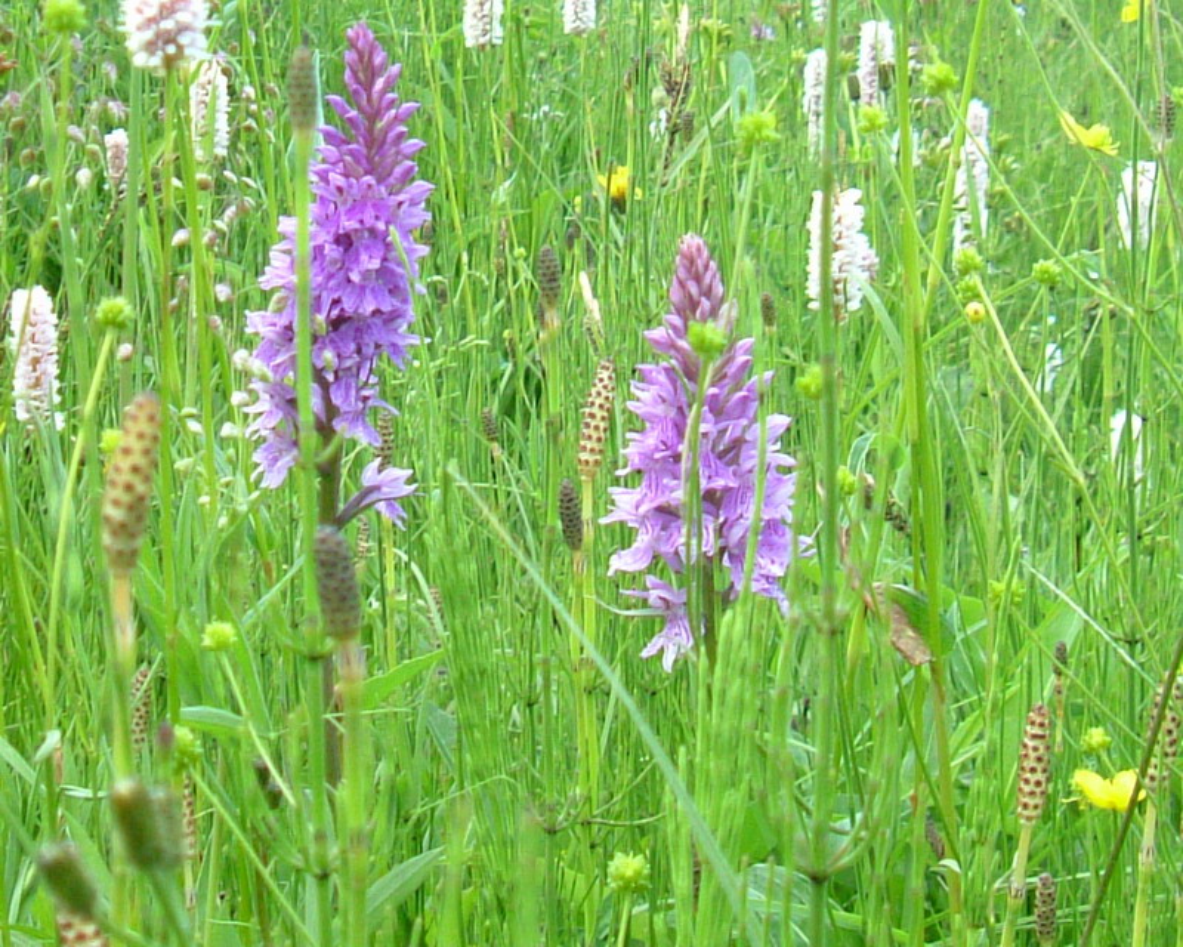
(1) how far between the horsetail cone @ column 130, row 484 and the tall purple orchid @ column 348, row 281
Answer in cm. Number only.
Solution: 21.2
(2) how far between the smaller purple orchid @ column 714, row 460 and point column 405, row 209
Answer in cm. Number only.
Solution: 9.8
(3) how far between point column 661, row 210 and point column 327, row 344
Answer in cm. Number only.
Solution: 22.6
